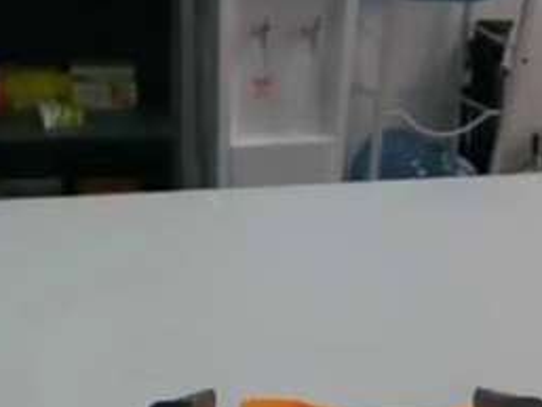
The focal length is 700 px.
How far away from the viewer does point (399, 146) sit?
182.4cm

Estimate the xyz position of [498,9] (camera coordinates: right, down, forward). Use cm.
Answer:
(64.0, -54.1, 192.4)

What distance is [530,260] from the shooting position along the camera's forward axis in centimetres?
46.1

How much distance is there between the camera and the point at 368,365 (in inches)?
14.18

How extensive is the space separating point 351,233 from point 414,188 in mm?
95

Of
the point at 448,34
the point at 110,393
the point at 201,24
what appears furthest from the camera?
the point at 448,34

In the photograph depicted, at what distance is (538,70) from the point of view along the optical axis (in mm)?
2057

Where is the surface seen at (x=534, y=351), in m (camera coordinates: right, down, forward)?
(0.148, 0.082, 0.373)

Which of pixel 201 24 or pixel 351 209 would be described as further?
pixel 201 24

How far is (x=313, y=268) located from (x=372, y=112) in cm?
152.1

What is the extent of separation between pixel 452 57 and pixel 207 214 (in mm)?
1613

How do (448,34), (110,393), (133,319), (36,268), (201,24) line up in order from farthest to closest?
(448,34), (201,24), (36,268), (133,319), (110,393)

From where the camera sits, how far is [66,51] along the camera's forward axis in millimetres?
1686

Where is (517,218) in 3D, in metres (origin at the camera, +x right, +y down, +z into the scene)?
(0.190, 0.011, 0.519)

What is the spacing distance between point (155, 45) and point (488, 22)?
34.05 inches

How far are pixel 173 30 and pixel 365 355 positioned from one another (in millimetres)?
1359

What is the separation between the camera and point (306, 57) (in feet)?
4.910

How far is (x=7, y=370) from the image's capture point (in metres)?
0.348

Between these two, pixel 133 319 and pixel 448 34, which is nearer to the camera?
pixel 133 319

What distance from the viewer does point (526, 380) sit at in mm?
351

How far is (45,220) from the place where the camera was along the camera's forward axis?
488 millimetres

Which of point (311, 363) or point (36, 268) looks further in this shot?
point (36, 268)

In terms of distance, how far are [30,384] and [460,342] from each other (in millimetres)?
227
